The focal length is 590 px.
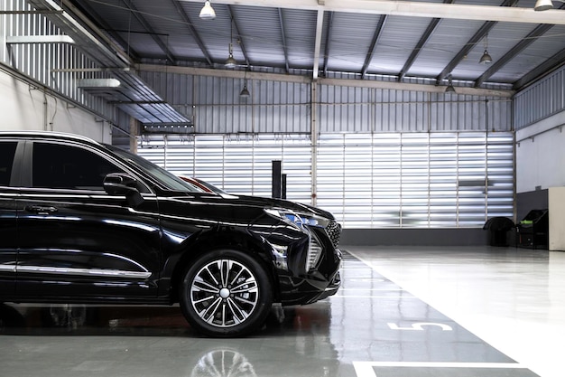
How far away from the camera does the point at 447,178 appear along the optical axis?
2378 centimetres

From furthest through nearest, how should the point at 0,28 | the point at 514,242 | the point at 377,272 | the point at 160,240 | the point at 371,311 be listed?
the point at 514,242, the point at 0,28, the point at 377,272, the point at 371,311, the point at 160,240

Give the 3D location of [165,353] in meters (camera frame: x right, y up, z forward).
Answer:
(-0.82, -1.15, 4.12)

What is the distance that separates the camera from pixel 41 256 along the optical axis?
462 cm

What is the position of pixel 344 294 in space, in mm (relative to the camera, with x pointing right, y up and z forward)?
(785, -1341, 7484)

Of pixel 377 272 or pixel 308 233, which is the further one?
pixel 377 272

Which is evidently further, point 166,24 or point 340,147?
point 340,147

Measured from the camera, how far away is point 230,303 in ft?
15.1

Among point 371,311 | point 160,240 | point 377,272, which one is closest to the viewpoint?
point 160,240

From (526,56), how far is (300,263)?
58.6 ft

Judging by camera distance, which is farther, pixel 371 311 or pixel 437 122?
pixel 437 122

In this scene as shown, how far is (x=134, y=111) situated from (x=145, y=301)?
1727cm

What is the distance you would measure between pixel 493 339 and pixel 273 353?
1882 millimetres

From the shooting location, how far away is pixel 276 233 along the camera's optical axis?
15.4 feet

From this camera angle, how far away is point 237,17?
58.2ft

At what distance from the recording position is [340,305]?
6.56 meters

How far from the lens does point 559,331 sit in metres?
5.19

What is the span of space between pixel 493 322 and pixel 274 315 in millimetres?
2094

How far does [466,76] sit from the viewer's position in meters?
23.0

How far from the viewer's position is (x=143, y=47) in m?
22.6

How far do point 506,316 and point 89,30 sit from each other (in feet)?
53.7

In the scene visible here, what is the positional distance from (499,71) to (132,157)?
19.9m

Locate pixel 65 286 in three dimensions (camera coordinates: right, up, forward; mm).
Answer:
(-1693, -760, 4598)
